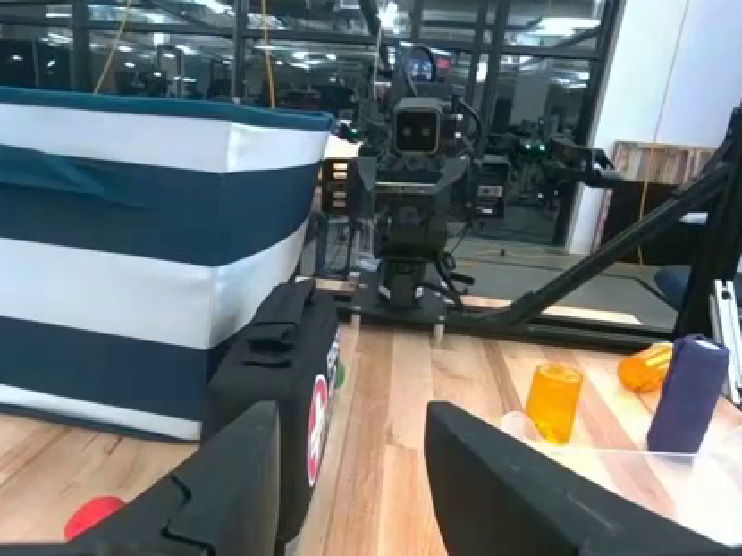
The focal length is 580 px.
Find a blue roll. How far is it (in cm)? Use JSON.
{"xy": [699, 365], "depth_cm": 47.8}
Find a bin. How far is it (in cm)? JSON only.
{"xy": [115, 206], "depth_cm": 40.5}
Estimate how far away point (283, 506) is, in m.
0.328
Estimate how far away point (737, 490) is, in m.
0.465
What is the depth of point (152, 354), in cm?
45.2
